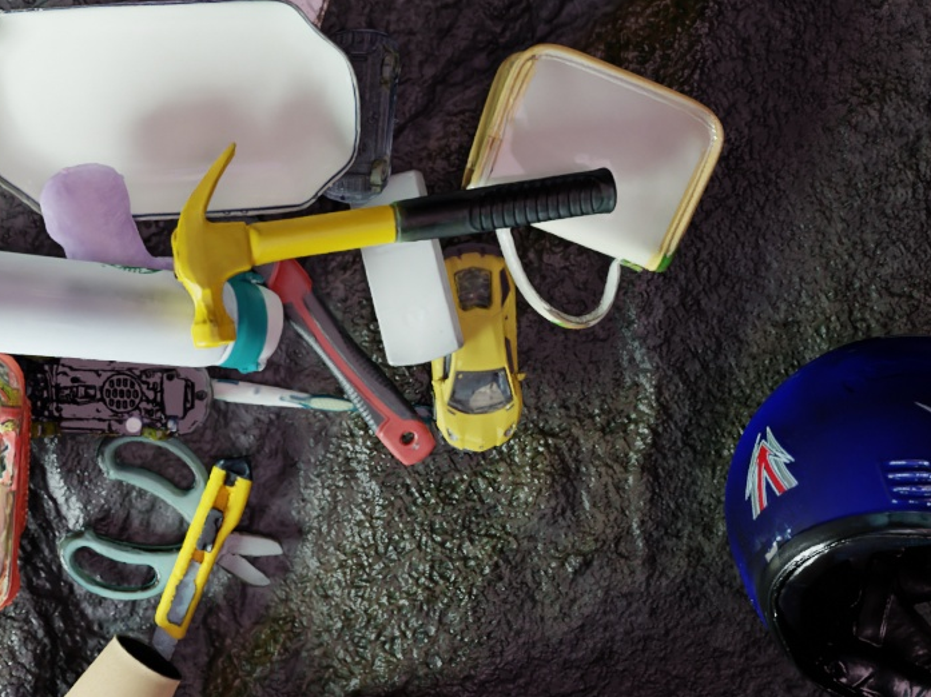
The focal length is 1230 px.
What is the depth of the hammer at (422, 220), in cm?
81.5
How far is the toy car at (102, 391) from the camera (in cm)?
88.8
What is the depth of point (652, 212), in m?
0.847
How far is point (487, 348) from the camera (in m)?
0.882
